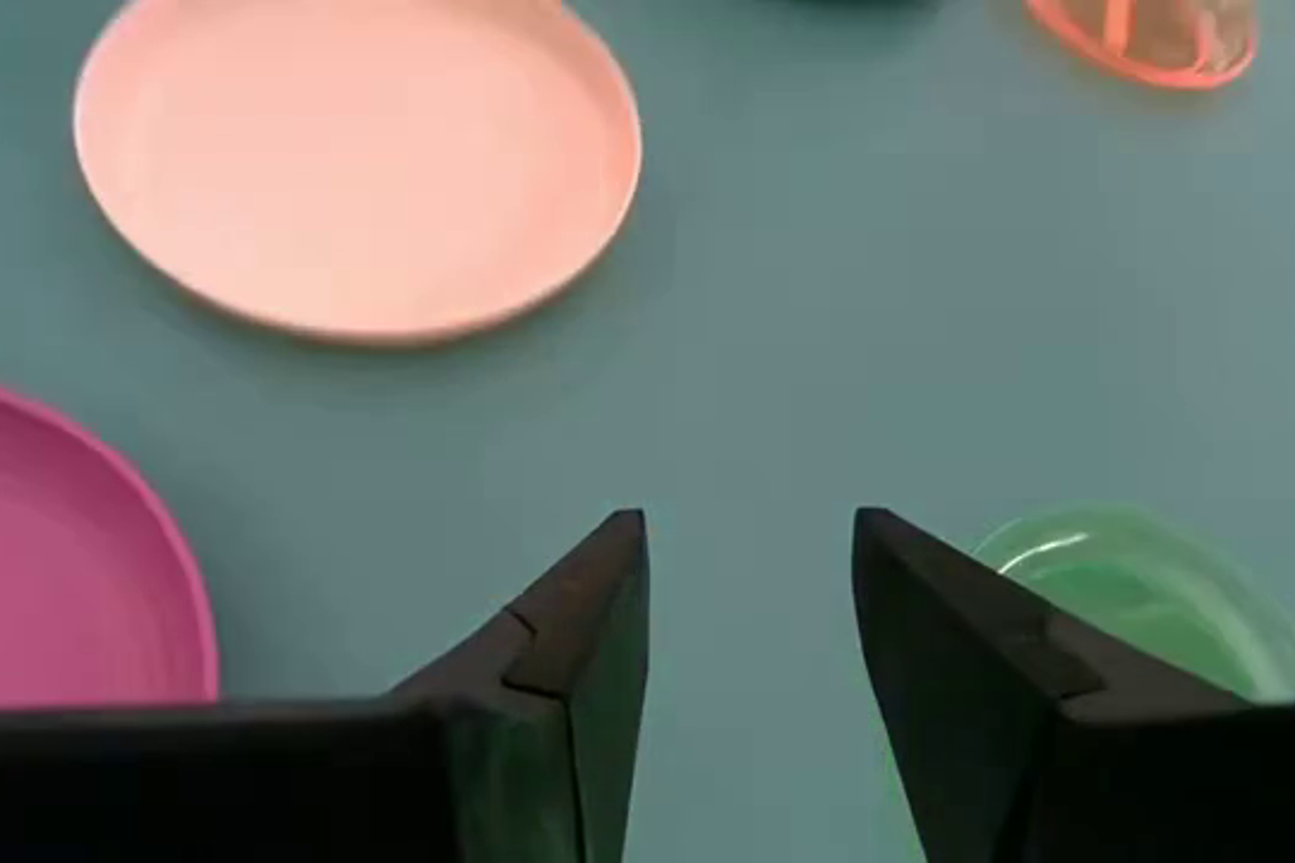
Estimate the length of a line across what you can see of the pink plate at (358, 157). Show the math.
True span ≈ 18.7 cm
Edge pixels: (85, 171), (636, 171)
Span in pixels = 636 - 85 = 551 px
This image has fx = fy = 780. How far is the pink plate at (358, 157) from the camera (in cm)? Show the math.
Depth = focal length · true span / span in pixels = 780 · 18.7 / 551 = 26.5 cm
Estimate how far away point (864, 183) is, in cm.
33.9
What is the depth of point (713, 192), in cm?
31.8
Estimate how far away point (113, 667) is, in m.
0.202
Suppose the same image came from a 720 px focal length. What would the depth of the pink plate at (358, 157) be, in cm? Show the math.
Depth = focal length · true span / span in pixels = 720 · 18.7 / 551 = 24.4 cm
